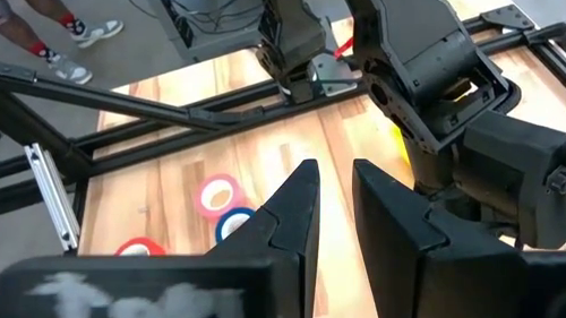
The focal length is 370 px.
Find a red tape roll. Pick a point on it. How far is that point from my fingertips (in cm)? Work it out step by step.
Where the fingertips would meet: at (344, 180), depth ≈ 10.9 cm
Red tape roll: at (221, 197), depth ≈ 50.8 cm
Ahead = object depth − fingertip depth = 50.8 − 10.9 = 39.9 cm
Right of the fingertips ≈ -13.0 cm
Down from the fingertips ≈ 9.1 cm
Straight-line distance = √(ahead² + right² + down²) = √(39.9² + (-13.0)² + 9.1²) = 42.9 cm
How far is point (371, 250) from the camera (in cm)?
8.7
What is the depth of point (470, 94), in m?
0.243
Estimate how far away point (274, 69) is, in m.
0.506
